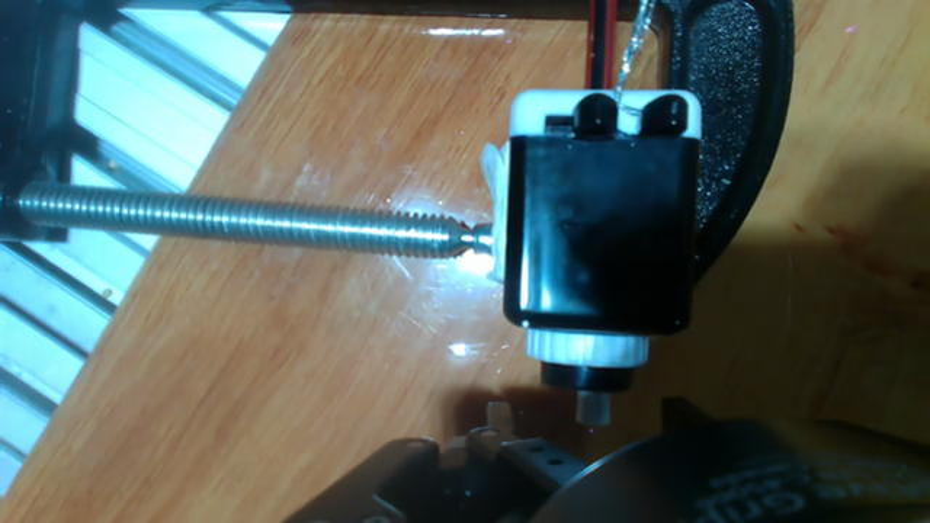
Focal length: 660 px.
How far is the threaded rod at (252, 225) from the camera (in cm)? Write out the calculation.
Physical span ≈ 1.4 cm
Edges: (251, 242), (254, 200)
Apparent span = sqrt((254 - 251)^2 + (242 - 200)^2) = 42 px
Depth = focal length * physical span / apparent span = 660 * 1.4 / 42 = 22.0 cm
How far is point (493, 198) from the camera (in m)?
0.217
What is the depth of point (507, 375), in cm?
23.8
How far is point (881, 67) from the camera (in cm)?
23.0
